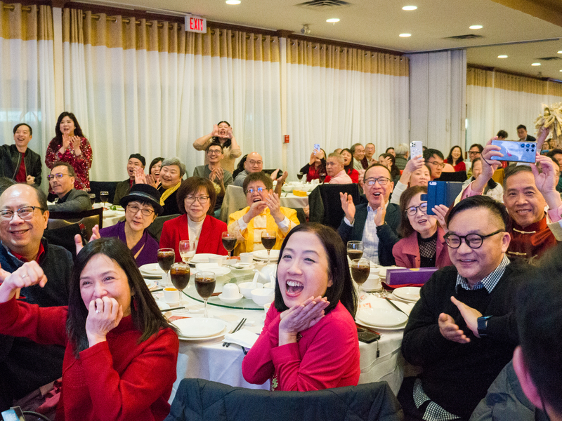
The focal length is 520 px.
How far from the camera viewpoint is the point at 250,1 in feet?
20.3

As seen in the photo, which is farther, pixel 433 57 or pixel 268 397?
pixel 433 57

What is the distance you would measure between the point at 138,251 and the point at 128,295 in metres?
1.51

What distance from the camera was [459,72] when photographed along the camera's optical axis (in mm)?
9825

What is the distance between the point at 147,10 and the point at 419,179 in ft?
14.9

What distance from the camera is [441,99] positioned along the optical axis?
10.1 meters

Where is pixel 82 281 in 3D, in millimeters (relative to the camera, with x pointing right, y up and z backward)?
(-594, -211, -1539)

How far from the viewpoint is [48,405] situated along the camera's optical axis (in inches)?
75.2

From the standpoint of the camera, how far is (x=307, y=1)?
619cm

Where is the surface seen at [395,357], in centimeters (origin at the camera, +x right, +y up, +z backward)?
(40, -52, -183)

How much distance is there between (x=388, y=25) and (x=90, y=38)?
165 inches

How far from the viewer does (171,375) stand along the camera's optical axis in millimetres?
1520

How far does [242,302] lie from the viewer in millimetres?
2156

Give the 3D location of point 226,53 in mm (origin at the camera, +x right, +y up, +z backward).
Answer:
(-801, 2310, -7594)

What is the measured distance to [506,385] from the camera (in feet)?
4.29

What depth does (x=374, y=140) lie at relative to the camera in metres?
9.94

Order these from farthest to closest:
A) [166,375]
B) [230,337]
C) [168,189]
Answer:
[168,189], [230,337], [166,375]

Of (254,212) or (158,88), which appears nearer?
(254,212)

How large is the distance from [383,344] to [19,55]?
5771 mm

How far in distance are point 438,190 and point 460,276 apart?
0.83 meters

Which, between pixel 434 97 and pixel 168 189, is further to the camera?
pixel 434 97

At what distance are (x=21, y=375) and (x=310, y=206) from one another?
11.9 feet

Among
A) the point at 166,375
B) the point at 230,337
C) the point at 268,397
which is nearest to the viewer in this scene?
the point at 268,397
